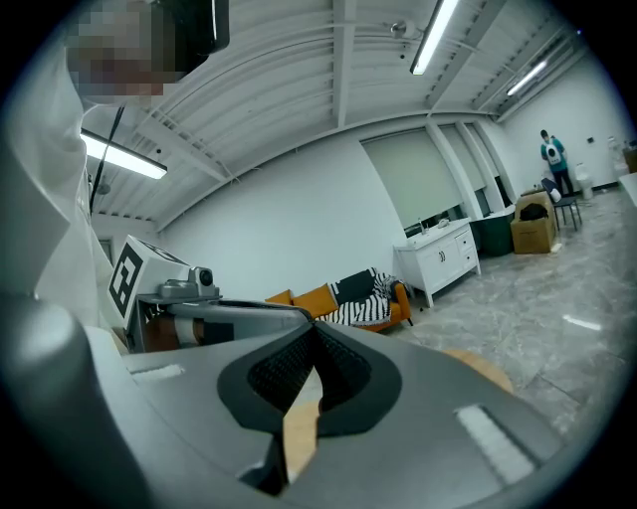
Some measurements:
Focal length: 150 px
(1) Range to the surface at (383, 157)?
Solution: It's 216 cm away.
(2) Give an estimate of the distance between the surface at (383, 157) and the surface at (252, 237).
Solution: Straight line: 248 cm.
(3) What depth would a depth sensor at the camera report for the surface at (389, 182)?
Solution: It's 214 cm away.
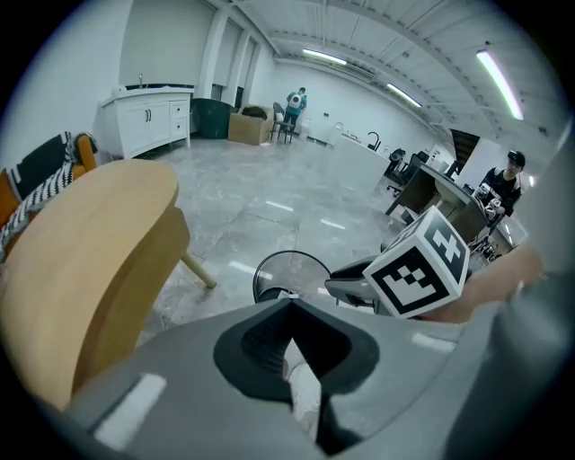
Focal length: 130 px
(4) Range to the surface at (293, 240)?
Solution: It's 80 cm away.
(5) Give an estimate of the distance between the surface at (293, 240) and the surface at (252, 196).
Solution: Straight line: 49 cm.
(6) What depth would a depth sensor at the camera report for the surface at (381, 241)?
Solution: It's 105 cm away.
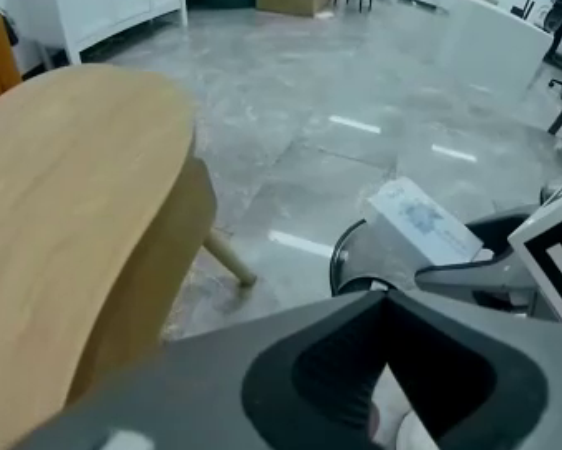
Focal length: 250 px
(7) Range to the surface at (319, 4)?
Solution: It's 180 cm away.
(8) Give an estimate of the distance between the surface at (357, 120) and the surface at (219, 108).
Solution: Straight line: 58 cm.
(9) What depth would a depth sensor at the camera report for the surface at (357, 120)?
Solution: It's 96 cm away.
